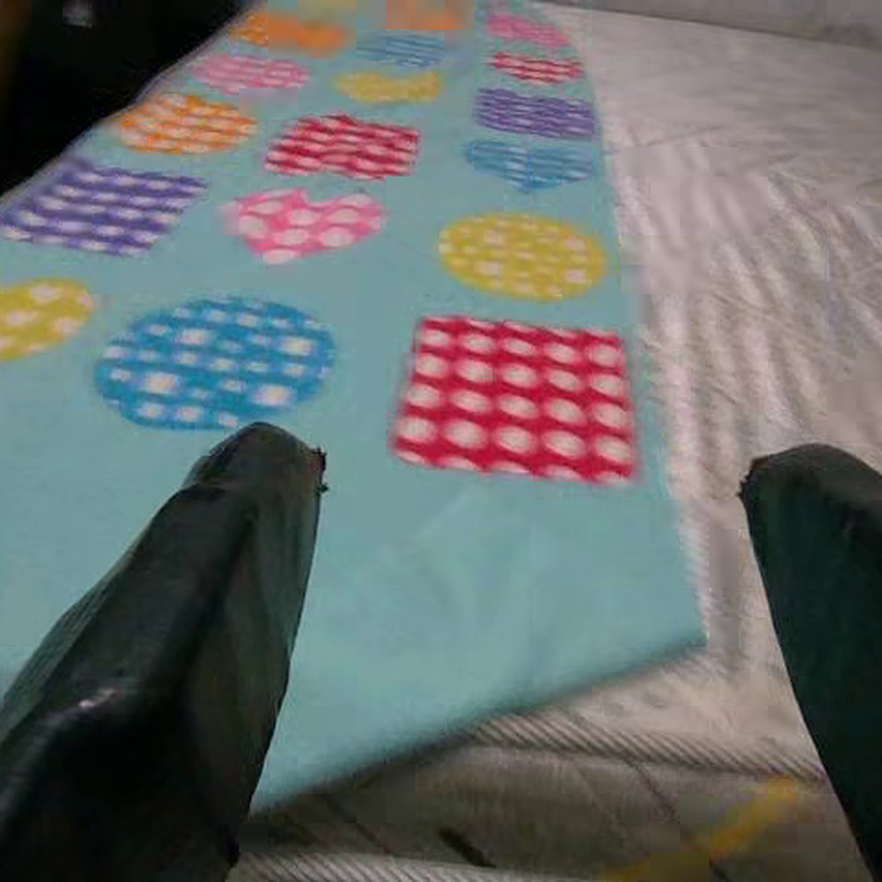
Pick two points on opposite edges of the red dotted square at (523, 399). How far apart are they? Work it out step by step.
Real size ≈ 13.8 cm
Edges: (404, 387), (632, 411)
Size in the image = √((632 − 404)² + (411 − 387)²) = 229 px
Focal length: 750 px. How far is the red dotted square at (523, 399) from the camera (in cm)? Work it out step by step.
Depth = focal length × real size / size in the image = 750 × 13.8 / 229 = 45.2 cm
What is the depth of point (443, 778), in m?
0.285
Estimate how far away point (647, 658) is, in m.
0.318
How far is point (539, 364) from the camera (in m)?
0.477
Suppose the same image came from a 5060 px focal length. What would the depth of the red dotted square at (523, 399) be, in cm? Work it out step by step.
Depth = focal length × real size / size in the image = 5060 × 13.8 / 229 = 304.9 cm
